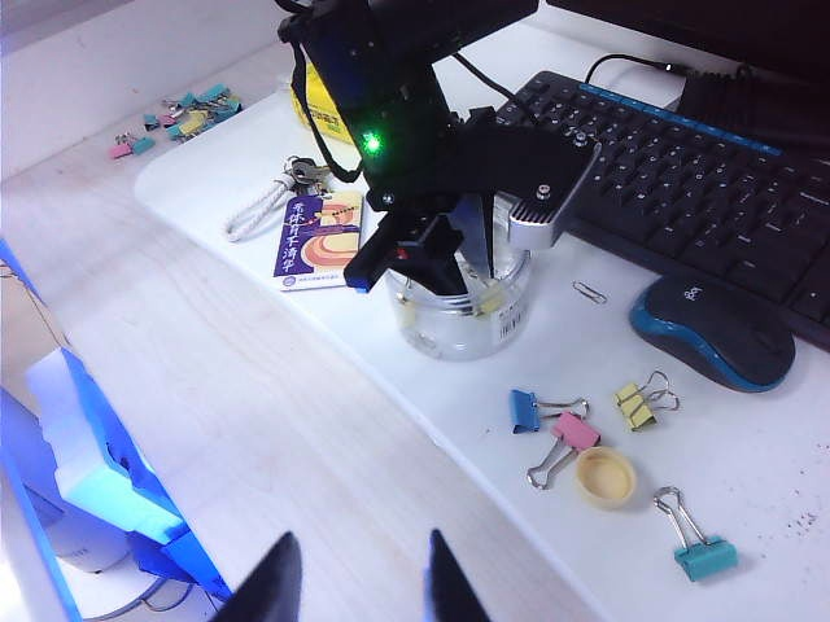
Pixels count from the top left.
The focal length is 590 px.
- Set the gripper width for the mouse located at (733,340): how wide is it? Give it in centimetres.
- Approximately 5.6 centimetres
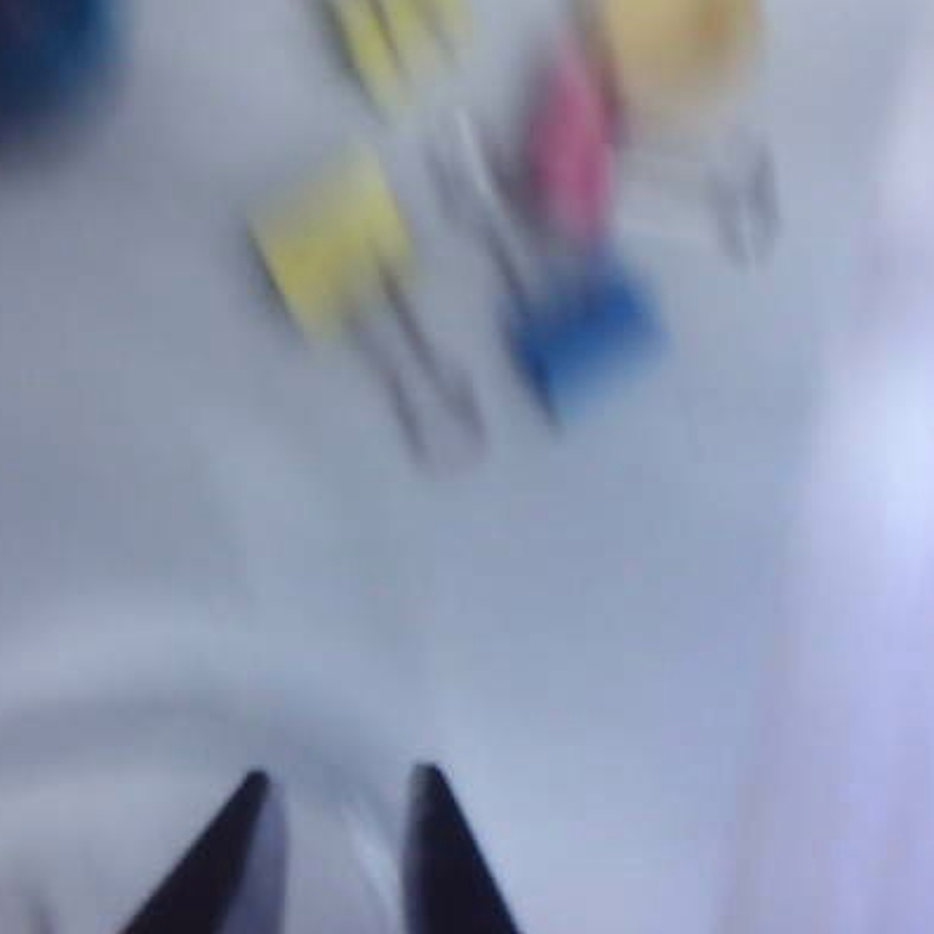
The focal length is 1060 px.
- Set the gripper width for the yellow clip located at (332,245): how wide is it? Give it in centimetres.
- Approximately 2.6 centimetres
